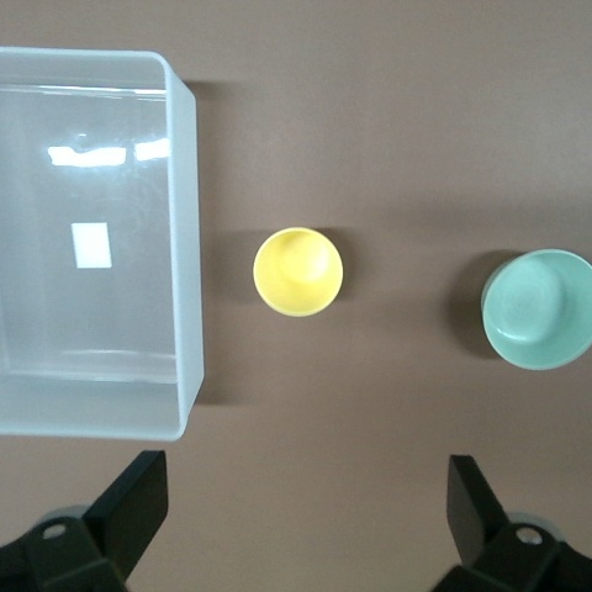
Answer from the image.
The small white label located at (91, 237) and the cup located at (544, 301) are 18.7 inches apart.
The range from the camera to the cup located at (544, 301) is 19.9 inches.
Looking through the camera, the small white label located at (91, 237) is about 19.1 inches away.
